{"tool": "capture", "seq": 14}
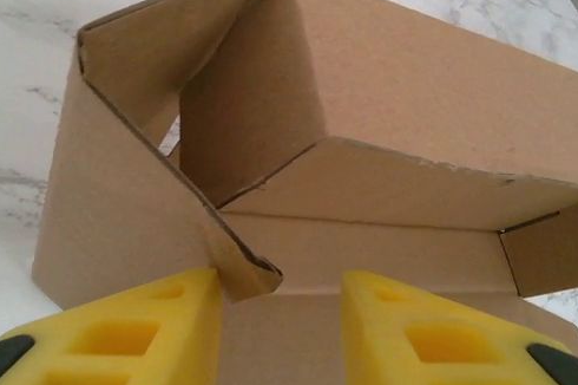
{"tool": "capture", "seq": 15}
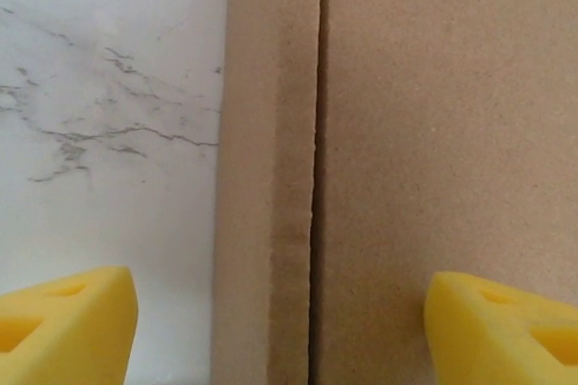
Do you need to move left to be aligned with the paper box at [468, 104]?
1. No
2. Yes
1
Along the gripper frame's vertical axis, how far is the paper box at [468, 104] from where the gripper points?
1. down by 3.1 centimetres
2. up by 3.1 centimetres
2
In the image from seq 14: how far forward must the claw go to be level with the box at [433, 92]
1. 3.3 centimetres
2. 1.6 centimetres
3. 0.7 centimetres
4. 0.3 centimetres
1
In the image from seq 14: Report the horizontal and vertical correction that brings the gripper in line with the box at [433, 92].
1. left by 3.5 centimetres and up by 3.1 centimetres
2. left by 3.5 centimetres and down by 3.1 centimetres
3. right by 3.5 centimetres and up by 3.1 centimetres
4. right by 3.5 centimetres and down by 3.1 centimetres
3
